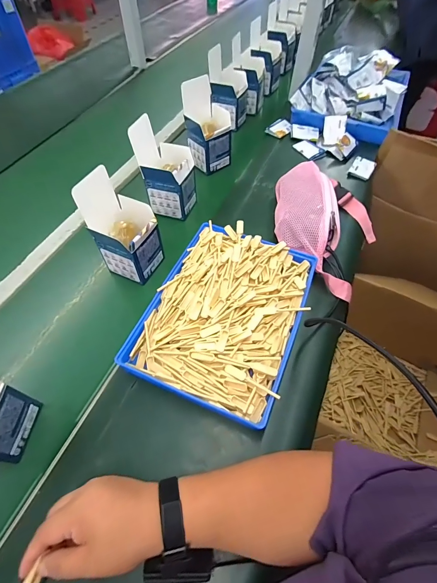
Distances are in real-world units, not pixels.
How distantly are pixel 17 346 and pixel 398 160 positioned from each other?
1.42 metres

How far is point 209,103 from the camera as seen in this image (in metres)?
0.73

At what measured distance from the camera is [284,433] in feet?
1.39

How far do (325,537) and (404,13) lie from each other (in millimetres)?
1738

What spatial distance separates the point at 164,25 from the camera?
4.673 ft

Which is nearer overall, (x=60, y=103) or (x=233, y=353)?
(x=233, y=353)

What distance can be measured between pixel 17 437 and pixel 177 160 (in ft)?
1.83

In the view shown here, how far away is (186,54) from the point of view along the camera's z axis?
108.0cm

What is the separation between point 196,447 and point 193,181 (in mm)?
520

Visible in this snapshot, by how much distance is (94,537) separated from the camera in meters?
0.28

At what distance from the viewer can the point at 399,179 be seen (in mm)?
822

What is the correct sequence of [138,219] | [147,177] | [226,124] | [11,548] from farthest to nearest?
[226,124]
[147,177]
[138,219]
[11,548]

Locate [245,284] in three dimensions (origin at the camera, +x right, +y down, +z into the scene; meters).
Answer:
(0.046, -0.012, 0.515)

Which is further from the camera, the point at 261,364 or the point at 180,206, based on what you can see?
the point at 180,206

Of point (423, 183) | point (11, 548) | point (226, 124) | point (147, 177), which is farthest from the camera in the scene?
point (423, 183)

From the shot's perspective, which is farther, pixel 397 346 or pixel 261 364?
pixel 397 346

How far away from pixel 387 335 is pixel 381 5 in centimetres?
165.4

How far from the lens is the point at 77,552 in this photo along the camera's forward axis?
28.7cm

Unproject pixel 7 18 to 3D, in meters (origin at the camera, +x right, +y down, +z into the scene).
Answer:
(-1.268, -1.643, 1.805)

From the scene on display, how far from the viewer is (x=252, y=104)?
36.11 inches

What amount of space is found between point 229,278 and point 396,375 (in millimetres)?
719

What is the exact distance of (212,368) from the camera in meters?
0.45

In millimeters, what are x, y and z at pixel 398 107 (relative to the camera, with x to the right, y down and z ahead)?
(514, -527, 858)
